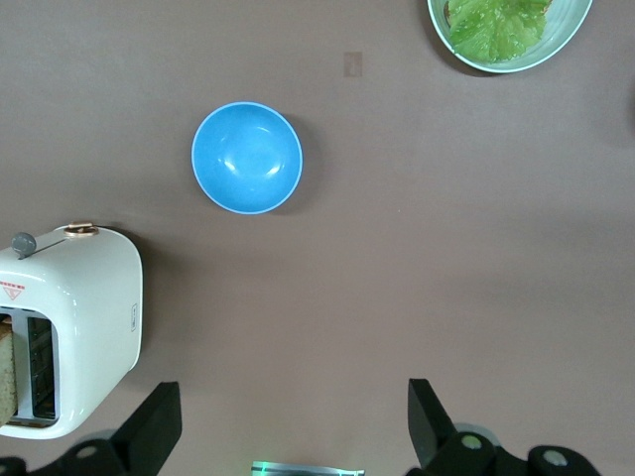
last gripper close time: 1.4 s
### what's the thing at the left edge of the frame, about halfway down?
a white toaster

### ok so the white toaster located at (69, 332) and the surface at (476, 427), which one is further away from the camera in this shot
The surface at (476, 427).

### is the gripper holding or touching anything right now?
no, nothing

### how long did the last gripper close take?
The last gripper close took 1.4 s.

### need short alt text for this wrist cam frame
Robot gripper view of a tabletop with a white toaster, a blue bowl and a pale green bowl of lettuce.

### Of the two, the surface at (364, 363) and the surface at (357, 31), which one is farther back?
The surface at (364, 363).

